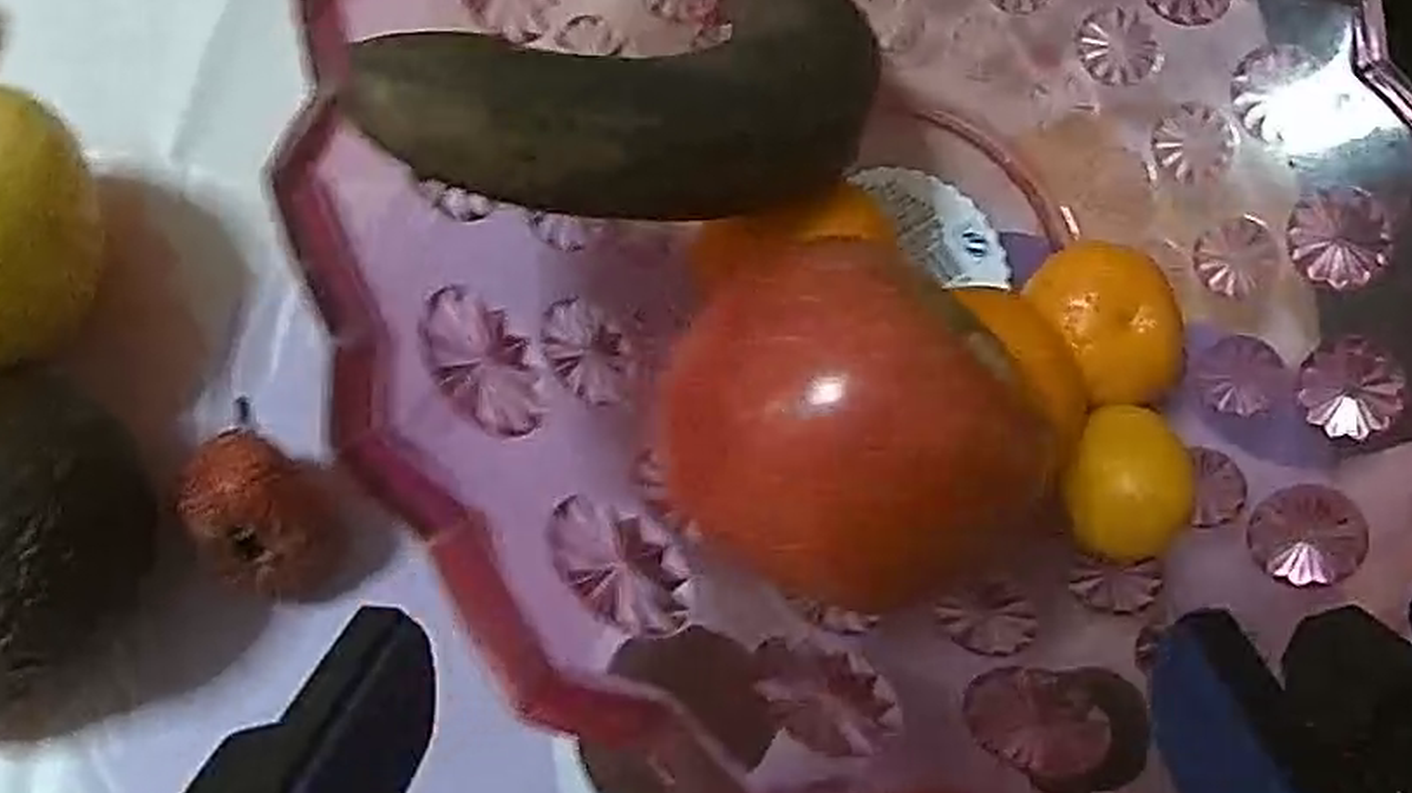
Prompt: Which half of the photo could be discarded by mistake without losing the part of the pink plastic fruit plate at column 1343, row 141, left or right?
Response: left

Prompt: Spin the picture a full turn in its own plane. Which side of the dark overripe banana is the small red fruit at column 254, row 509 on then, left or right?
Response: left

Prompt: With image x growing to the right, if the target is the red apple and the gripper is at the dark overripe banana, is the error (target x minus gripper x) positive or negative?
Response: positive

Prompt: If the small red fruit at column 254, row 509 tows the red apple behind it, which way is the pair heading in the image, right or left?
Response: left

